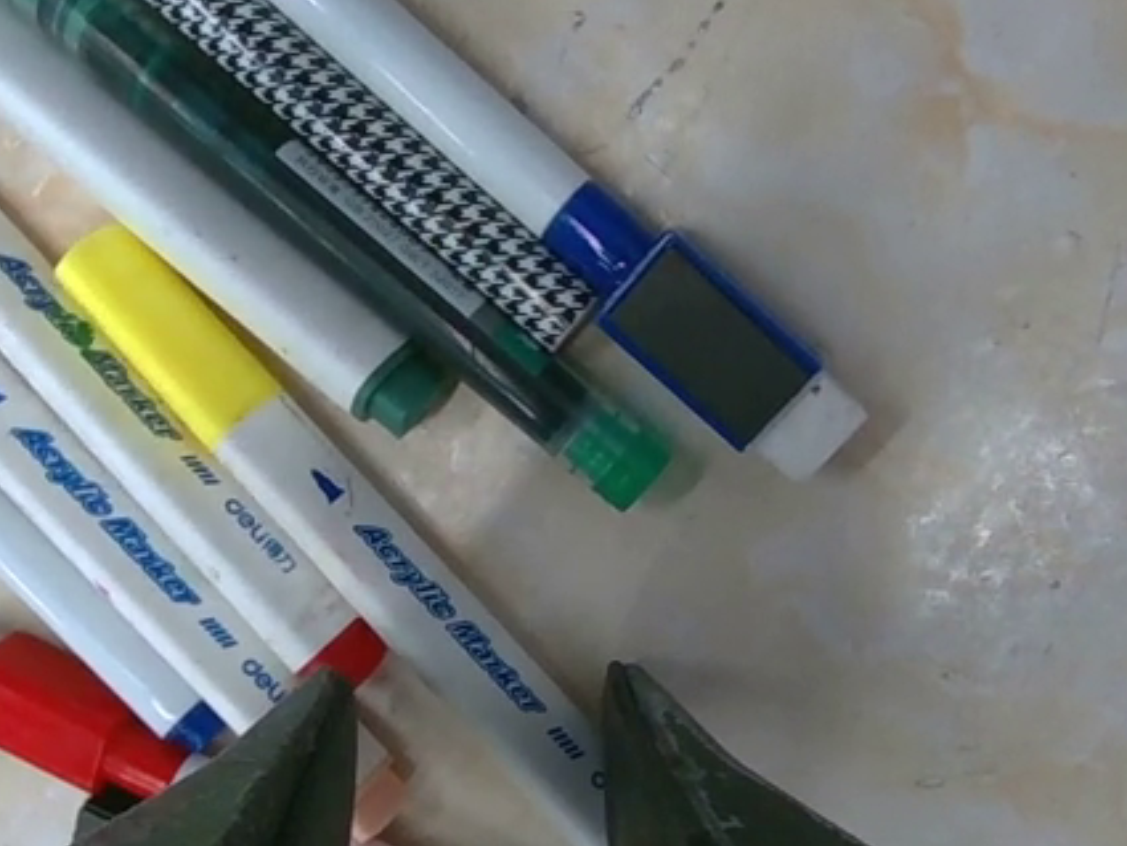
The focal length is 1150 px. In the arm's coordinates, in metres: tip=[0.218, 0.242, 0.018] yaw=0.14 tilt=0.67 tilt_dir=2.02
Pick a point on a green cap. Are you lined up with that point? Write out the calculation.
Green cap: at (404, 393)
Going straight down, the gripper lands at: (480, 692)
Gap right in the image ≈ -0.009 m
Gap up in the image ≈ 0.040 m
Image right, in the arm's axes = (cos(yaw), sin(yaw)) = (cos(0.14), sin(0.14)) = (0.990, 0.140)
Image up, in the arm's axes = (-sin(yaw), cos(yaw)) = (-0.140, 0.990)
Move = gap right × image right + gap up × image up = -0.009 × (0.990, 0.140) + 0.040 × (-0.140, 0.990) = (-0.015, 0.038) m
New position = tip + move = (0.218, 0.242) + (-0.015, 0.038) = (0.203, 0.280) m
Length of the move = √((-0.015)² + 0.038²) = 0.041 m
Lined up (within 0.02 m)? 0.041 ≥ 0.02, so no
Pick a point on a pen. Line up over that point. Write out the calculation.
Pen: at (208, 375)
Going straight down, the gripper lands at: (480, 692)
Gap right in the image ≈ -0.035 m
Gap up in the image ≈ 0.040 m
Image right, in the arm's axes = (cos(yaw), sin(yaw)) = (cos(0.14), sin(0.14)) = (0.990, 0.140)
Image up, in the arm's axes = (-sin(yaw), cos(yaw)) = (-0.140, 0.990)
Move = gap right × image right + gap up × image up = -0.035 × (0.990, 0.140) + 0.040 × (-0.140, 0.990) = (-0.040, 0.035) m
New position = tip + move = (0.218, 0.242) + (-0.040, 0.035) = (0.178, 0.277) m
Length of the move = √((-0.040)² + 0.035²) = 0.053 m
Lined up already (within 0.02 m)? 0.053 ≥ 0.02, so no
